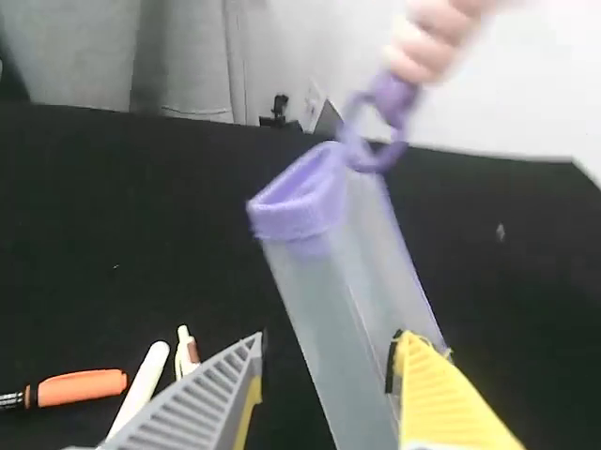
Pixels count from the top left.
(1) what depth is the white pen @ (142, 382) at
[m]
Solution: ~0.244 m.
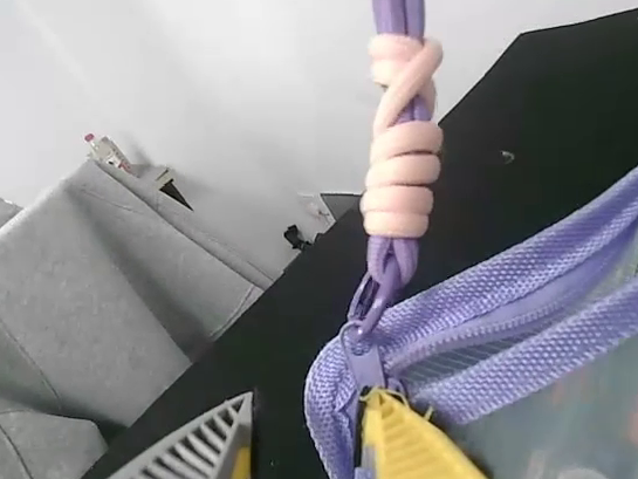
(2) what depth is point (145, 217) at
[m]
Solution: ~0.727 m.
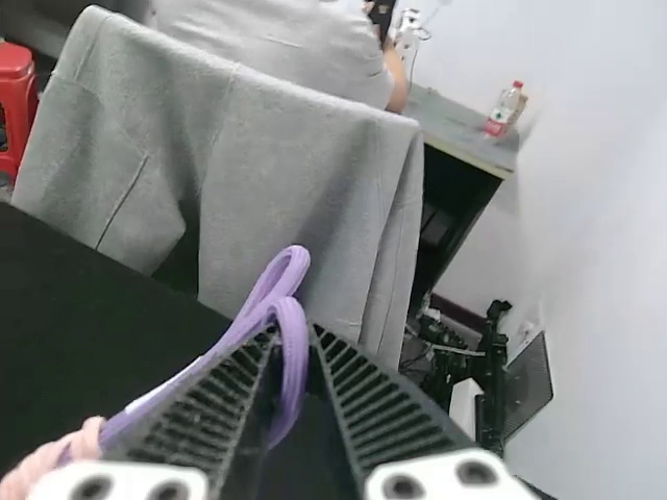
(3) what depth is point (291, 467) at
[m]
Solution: ~0.433 m.
